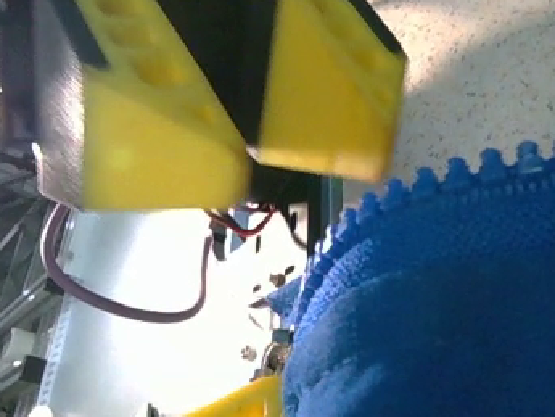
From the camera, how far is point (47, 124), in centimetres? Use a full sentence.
In this image, the depth of point (47, 124) is roughly 15.0 cm.
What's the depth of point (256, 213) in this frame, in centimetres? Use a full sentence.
Point (256, 213) lies at roughly 45.1 cm from the camera.
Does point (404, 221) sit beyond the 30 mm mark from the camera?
Yes.
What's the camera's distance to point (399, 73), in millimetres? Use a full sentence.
Looking through the camera, point (399, 73) is about 166 mm away.
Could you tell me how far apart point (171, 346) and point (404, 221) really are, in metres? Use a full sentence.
Point (171, 346) and point (404, 221) are 0.480 m apart.
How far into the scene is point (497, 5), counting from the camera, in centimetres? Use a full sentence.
From the lens, point (497, 5) is about 34.9 cm away.
